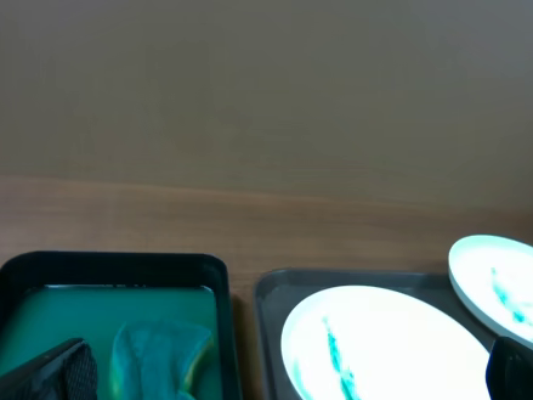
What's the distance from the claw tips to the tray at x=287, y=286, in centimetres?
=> 32.5
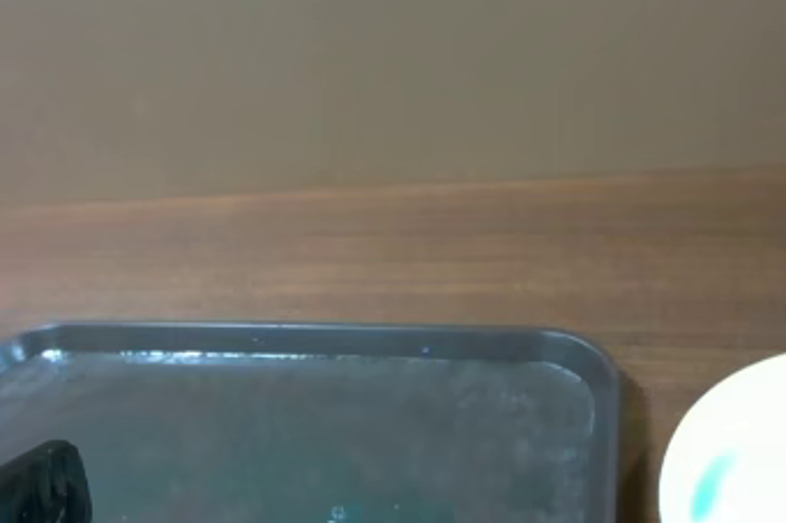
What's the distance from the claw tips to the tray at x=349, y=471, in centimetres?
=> 27.6
